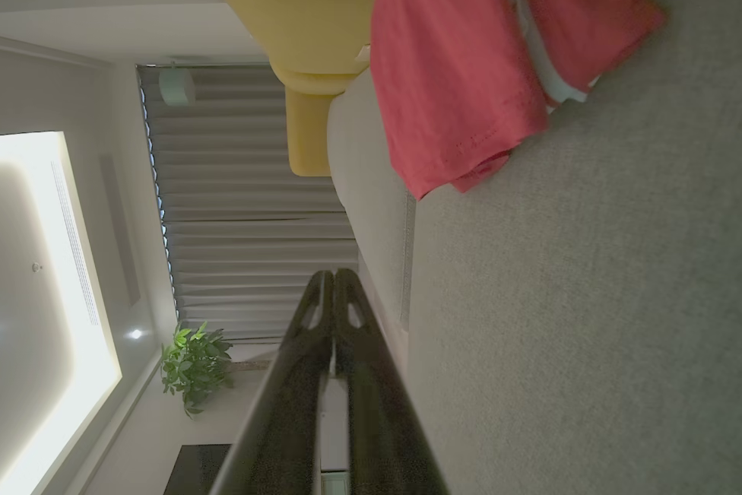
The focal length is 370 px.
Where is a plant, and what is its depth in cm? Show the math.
Position in the image: (196, 360)
Opposite edges: (164, 390), (225, 341)
Size in pixels = sqrt((225 - 164)^2 + (390 - 341)^2) = 78 px
Physical size ≈ 74.1 cm
Distance from the camera = focal length * physical size / size in pixels = 370 * 74.1 / 78 = 351.5 cm
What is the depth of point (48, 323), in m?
2.83
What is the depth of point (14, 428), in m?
2.43
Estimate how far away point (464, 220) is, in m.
0.27
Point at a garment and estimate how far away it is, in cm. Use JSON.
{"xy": [463, 100], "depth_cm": 19.9}
